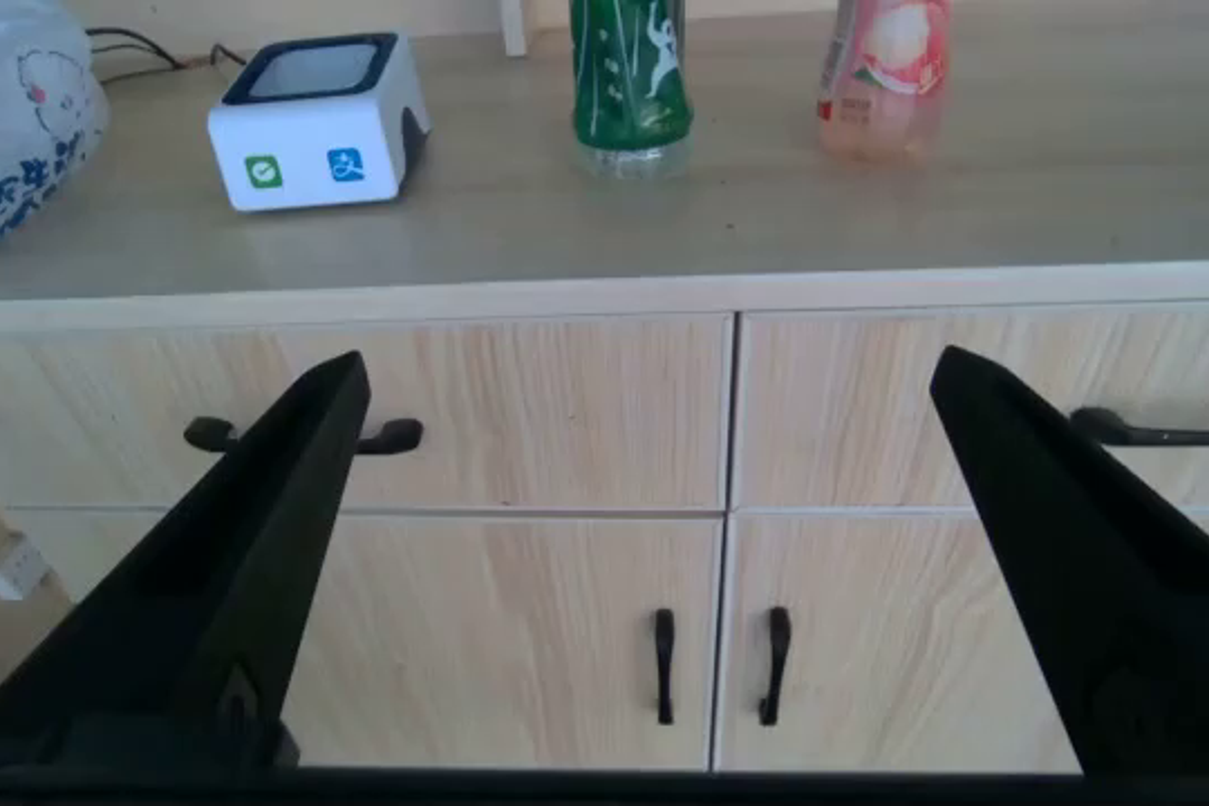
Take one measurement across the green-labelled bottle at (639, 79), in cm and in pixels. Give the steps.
True size ≈ 5.9 cm
Edge pixels: (574, 82), (684, 78)
Size in the image = √((684 - 574)² + (82 - 78)²) = 110 px
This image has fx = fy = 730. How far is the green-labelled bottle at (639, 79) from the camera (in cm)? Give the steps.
Depth = focal length · true size / size in the image = 730 · 5.9 / 110 = 39.2 cm
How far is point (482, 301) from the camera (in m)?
0.356
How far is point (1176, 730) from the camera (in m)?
0.072
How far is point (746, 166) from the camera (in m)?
0.420
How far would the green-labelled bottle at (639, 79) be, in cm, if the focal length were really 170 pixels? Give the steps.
Depth = focal length · true size / size in the image = 170 · 5.9 / 110 = 9.1 cm
